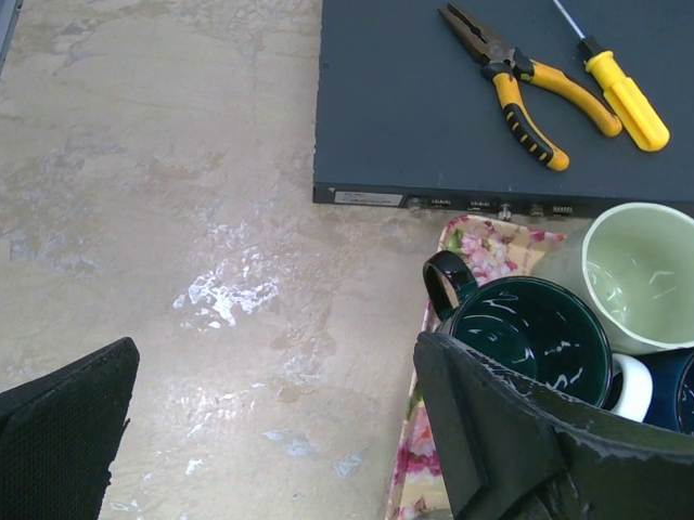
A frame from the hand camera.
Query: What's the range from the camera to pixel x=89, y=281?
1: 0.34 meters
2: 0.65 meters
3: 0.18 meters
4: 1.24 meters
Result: 1
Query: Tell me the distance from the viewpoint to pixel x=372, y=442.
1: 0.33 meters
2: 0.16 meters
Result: 1
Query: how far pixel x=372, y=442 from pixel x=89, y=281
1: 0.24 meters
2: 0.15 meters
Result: 1
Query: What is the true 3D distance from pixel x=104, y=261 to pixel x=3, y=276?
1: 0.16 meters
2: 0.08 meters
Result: 2
